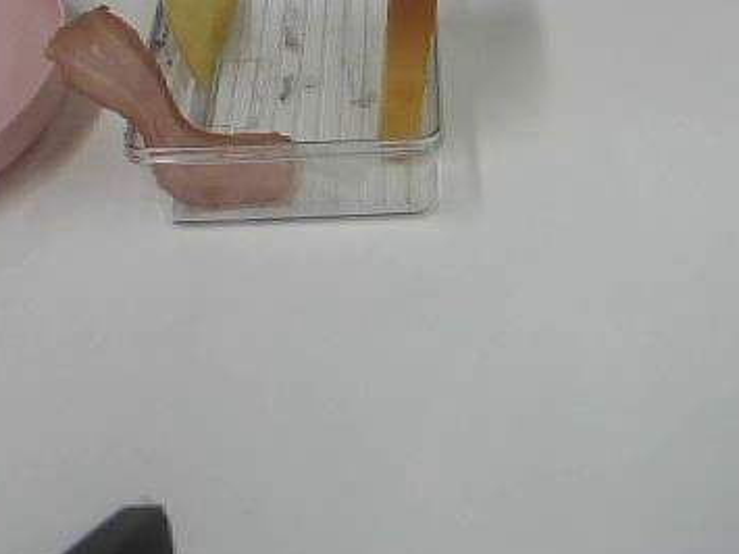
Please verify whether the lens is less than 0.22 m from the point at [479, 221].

no

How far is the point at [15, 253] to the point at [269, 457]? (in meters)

0.159 m

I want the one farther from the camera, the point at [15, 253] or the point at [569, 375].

the point at [15, 253]

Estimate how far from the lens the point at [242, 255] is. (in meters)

0.459 m

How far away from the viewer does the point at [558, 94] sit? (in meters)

0.511 m

